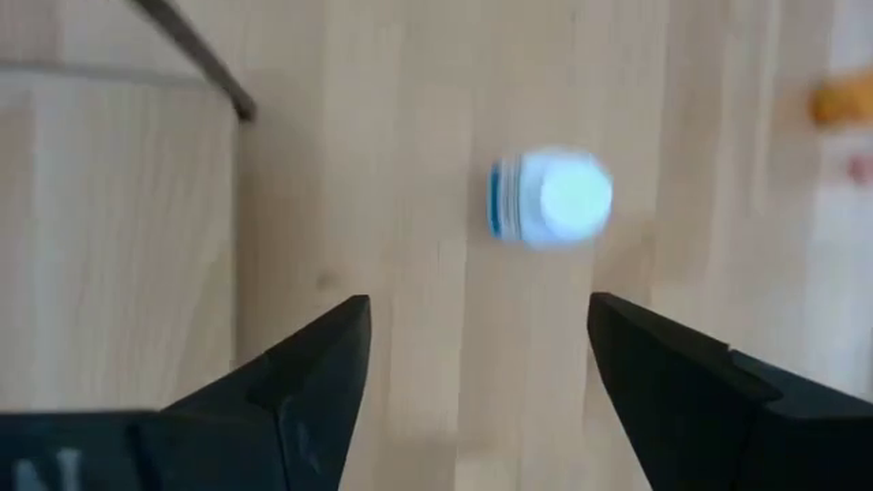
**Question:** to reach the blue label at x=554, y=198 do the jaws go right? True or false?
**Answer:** True

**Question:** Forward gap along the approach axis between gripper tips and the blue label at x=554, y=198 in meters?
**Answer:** About 0.114 metres

